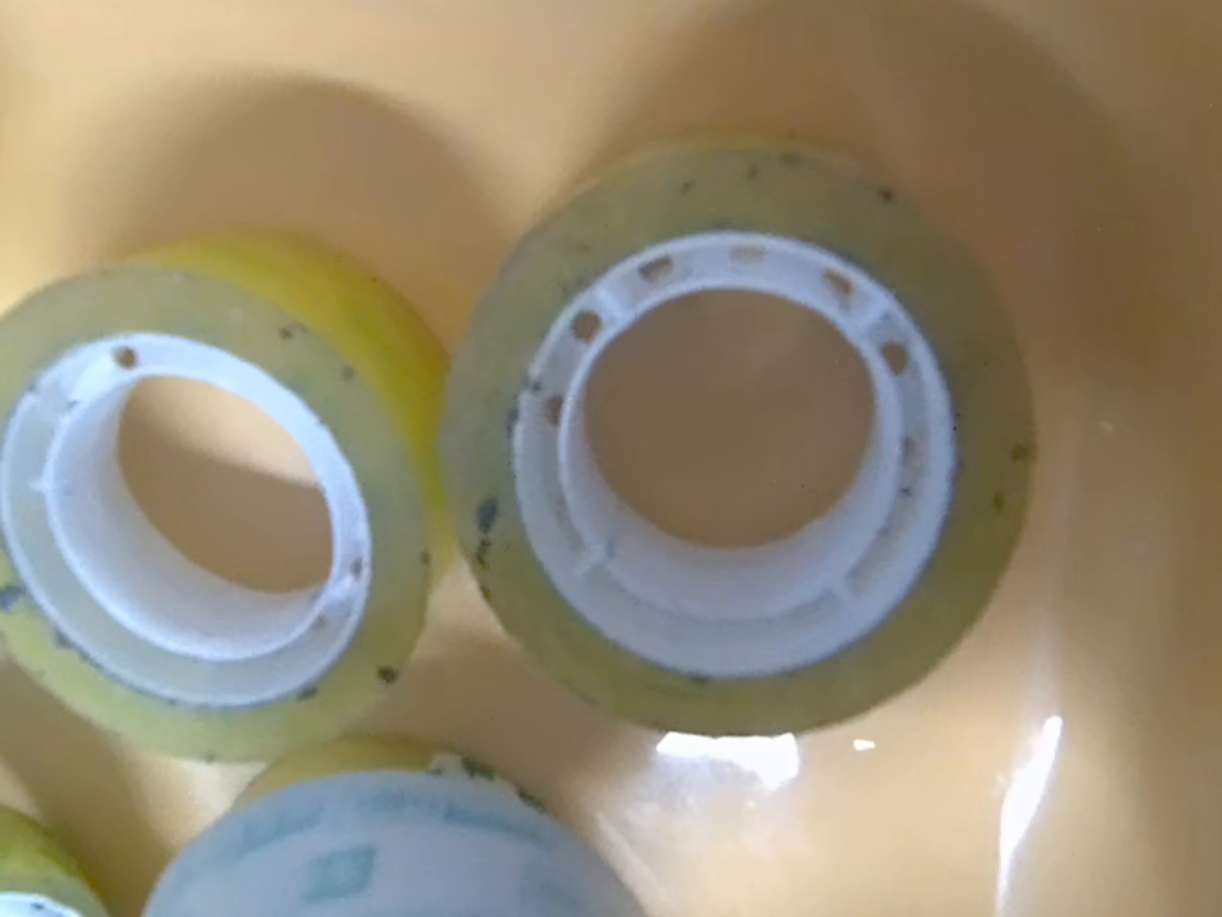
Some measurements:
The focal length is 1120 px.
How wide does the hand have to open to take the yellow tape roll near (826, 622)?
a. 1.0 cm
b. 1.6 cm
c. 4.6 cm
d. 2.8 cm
c
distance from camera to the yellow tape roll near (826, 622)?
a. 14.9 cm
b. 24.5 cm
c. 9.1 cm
c
